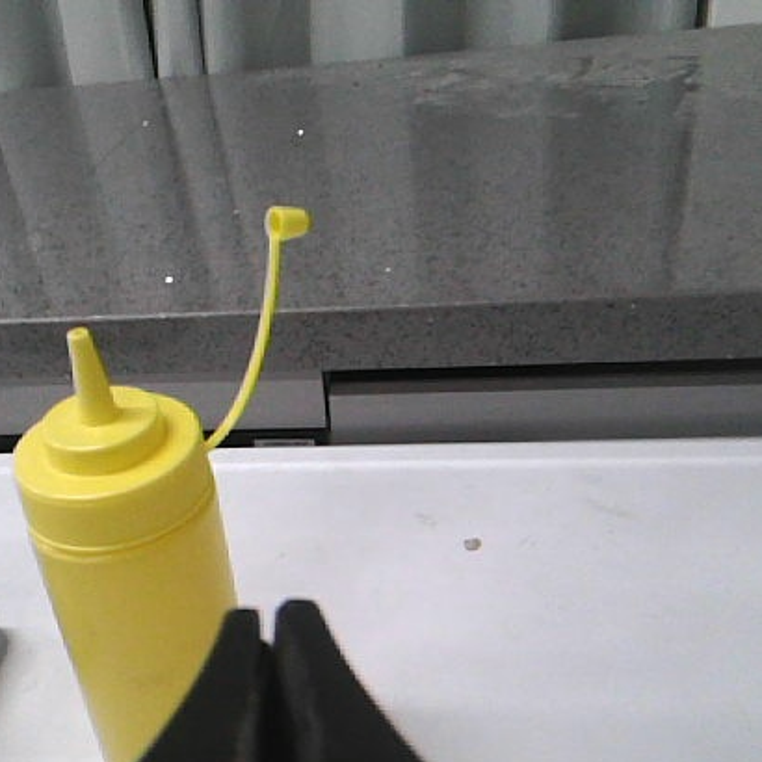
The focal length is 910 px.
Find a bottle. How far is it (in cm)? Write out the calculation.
Location: (112, 472)
Endpoints: (41, 568), (220, 521)
Span in the image = sqrt((220 - 41)^2 + (568 - 521)^2) = 185 px
Actual span ≈ 6.0 cm
Depth = focal length * actual span / span in the image = 910 * 6.0 / 185 = 29.5 cm
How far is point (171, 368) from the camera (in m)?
0.545
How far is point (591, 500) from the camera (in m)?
0.493
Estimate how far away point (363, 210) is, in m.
0.631
